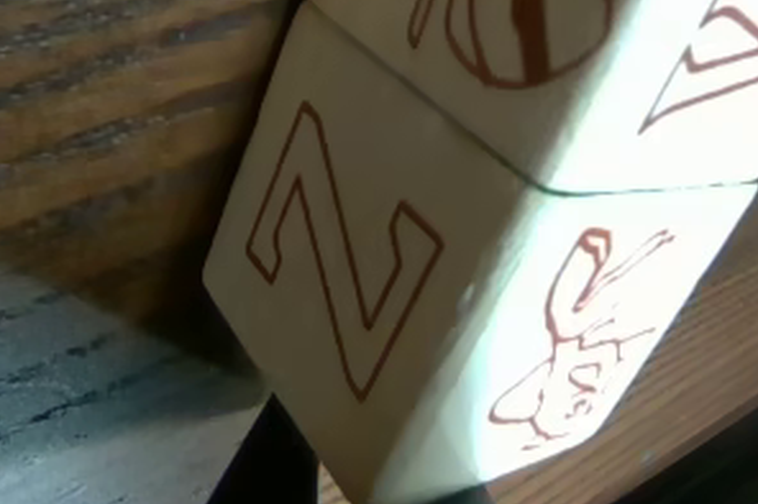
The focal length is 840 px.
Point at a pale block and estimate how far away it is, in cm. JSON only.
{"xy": [449, 300], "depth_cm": 5.9}
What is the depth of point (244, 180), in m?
0.075
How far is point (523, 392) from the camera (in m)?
0.066
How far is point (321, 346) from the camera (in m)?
0.068
